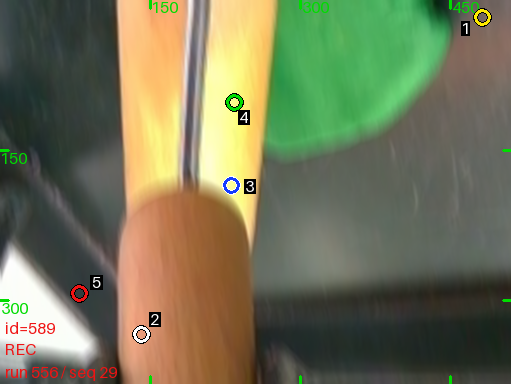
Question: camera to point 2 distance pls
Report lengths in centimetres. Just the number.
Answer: 13.1

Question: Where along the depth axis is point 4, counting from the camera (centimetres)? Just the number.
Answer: 19.2

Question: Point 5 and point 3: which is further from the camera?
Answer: point 5

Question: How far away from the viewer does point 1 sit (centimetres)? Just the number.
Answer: 19.2

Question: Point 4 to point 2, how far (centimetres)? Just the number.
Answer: 7.9

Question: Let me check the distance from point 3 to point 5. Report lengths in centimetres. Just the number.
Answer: 15.6

